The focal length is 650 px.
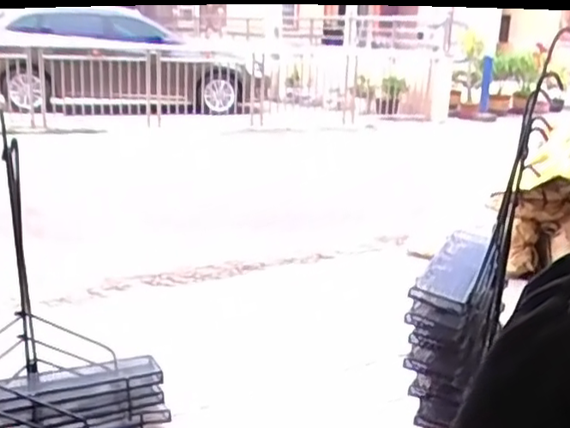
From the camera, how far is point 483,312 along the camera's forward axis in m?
1.749

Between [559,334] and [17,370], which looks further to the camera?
[17,370]

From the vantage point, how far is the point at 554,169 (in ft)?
8.601

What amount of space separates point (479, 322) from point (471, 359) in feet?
0.353

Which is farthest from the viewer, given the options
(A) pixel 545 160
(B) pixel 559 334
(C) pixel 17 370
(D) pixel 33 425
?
(A) pixel 545 160

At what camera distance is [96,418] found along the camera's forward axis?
5.156ft

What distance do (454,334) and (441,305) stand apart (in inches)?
3.29

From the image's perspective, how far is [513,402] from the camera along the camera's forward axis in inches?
9.99

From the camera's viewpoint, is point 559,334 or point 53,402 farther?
point 53,402

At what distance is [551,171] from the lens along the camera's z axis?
2.614 metres

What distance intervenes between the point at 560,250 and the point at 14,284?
2197 mm

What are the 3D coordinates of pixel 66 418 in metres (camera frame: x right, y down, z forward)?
(-0.524, 0.492, 1.552)

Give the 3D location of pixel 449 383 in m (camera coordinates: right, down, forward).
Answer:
(0.440, 0.453, 1.735)

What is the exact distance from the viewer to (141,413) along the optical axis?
1.653 m

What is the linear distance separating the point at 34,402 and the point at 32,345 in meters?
0.184

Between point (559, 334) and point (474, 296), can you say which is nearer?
point (559, 334)

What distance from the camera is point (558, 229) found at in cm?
268.0

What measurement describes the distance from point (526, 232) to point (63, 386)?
1.920 m

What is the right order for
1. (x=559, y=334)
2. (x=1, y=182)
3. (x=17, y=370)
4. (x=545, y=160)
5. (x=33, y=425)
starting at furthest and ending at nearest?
(x=545, y=160) → (x=1, y=182) → (x=17, y=370) → (x=33, y=425) → (x=559, y=334)

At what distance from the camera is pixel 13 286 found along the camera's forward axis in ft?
8.466

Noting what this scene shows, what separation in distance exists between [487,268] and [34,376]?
124.7cm

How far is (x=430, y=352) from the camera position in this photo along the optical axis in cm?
172.3

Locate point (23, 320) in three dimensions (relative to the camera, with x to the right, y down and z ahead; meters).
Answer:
(-0.653, 0.266, 1.617)
